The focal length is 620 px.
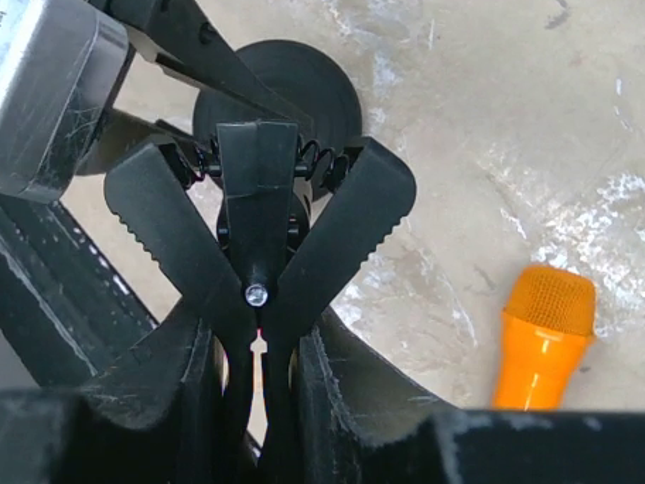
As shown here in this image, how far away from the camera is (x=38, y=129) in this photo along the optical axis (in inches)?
4.53

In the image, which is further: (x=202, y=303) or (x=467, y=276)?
(x=467, y=276)

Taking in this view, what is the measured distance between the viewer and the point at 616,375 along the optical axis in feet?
1.23

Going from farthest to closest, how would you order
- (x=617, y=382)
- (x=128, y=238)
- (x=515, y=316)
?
1. (x=128, y=238)
2. (x=617, y=382)
3. (x=515, y=316)

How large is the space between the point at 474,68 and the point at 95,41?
12.51 inches

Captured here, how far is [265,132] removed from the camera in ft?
0.35

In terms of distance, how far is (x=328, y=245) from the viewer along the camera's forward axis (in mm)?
106

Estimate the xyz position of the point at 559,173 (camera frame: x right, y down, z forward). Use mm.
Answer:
(141, -42, 382)

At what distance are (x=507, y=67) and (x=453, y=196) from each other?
0.09m

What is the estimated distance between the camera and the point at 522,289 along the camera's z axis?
0.36m

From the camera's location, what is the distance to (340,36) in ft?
1.36

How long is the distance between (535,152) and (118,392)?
1.153 feet

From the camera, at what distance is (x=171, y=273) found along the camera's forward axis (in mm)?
104

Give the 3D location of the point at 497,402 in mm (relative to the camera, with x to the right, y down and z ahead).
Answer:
(100, 92, 370)

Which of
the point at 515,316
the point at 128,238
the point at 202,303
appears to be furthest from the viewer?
the point at 128,238

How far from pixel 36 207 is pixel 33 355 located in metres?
0.12

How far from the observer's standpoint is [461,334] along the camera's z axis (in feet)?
1.30

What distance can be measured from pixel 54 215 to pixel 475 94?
32.9 cm

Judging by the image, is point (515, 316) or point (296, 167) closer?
point (296, 167)

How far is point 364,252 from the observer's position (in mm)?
107

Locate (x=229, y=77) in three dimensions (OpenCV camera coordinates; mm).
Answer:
(-34, -60, 219)

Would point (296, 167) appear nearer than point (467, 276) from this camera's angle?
Yes

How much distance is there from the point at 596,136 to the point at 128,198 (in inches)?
13.45
